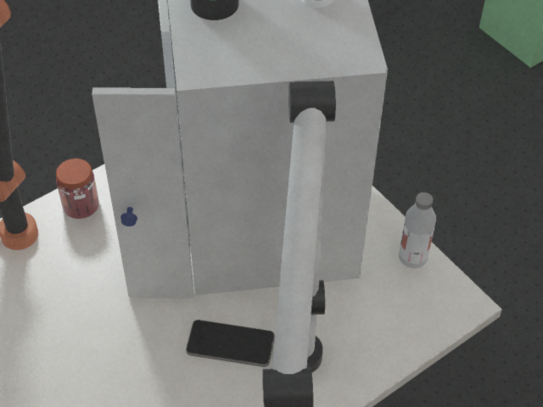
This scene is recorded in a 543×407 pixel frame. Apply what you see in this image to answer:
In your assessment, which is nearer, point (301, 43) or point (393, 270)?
point (301, 43)

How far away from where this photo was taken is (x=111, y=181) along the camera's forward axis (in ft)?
5.436

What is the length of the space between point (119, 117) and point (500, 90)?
1.977m

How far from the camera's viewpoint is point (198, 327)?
1.875 m

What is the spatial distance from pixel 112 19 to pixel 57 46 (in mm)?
213

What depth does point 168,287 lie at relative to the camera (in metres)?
1.893

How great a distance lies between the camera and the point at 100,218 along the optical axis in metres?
2.039

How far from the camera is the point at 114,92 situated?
4.935ft

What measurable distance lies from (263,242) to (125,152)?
34.1 cm

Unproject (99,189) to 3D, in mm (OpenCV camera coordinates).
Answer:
(-346, -28, 2085)

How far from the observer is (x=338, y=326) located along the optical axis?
1.888m

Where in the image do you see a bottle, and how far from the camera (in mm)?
(417,232), 1884 mm

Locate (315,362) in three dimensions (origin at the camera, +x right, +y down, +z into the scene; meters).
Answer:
(0.076, 0.277, 1.805)

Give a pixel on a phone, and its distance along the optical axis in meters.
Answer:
(230, 342), 1.855 meters

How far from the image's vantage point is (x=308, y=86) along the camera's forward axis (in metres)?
1.410

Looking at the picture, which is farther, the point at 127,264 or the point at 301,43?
the point at 127,264

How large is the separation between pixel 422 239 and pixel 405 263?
8.6 centimetres

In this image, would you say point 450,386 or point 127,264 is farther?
point 450,386

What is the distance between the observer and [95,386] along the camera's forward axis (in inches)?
71.19
